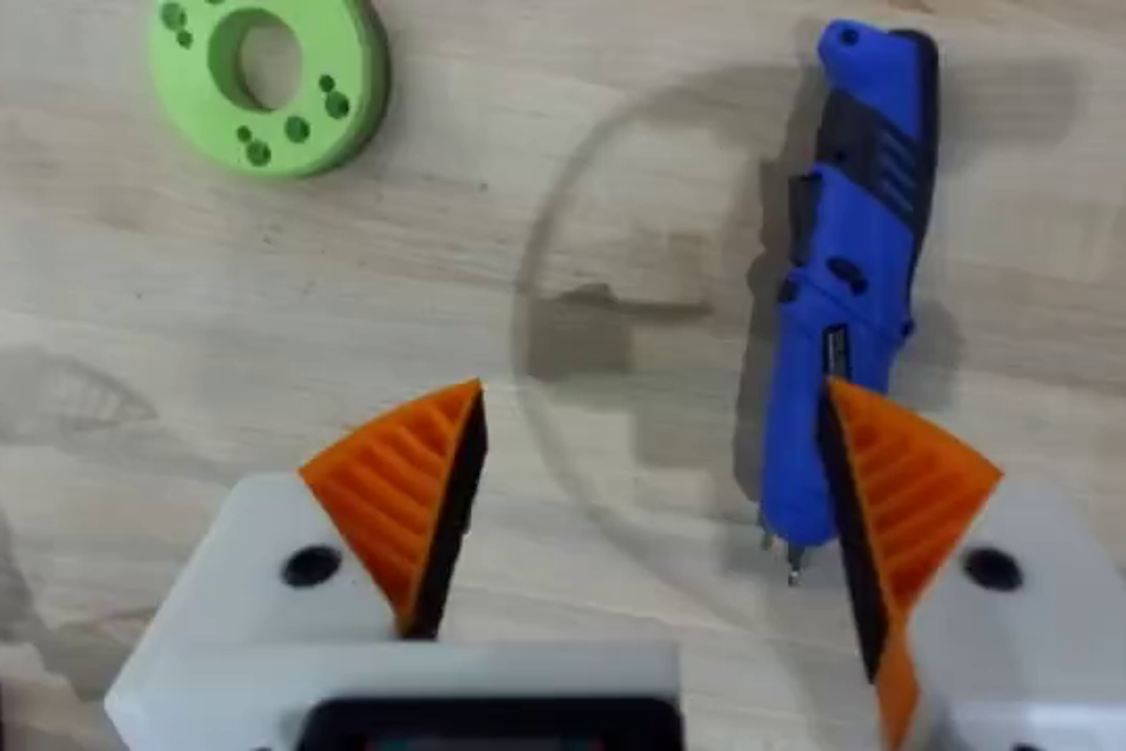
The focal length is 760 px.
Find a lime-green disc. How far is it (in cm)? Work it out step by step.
Position in the image: (290, 142)
Opposite edges: (157, 88), (386, 88)
Apparent span = 386 - 157 = 229 px
Physical span: about 8.9 cm
Distance = focal length * physical span / apparent span = 760 * 8.9 / 229 = 29.5 cm
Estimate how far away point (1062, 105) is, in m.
0.306
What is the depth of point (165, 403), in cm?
35.5
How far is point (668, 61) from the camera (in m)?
0.308
